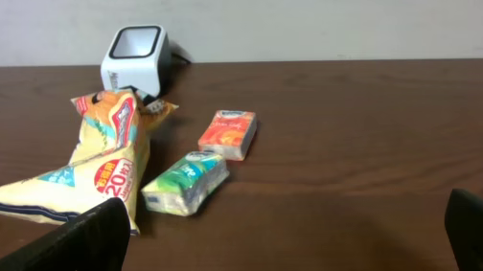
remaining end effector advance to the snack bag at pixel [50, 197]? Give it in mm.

Approx. 131 mm.

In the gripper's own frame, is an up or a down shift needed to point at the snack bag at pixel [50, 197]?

Down.

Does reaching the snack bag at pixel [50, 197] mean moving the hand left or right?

Left.

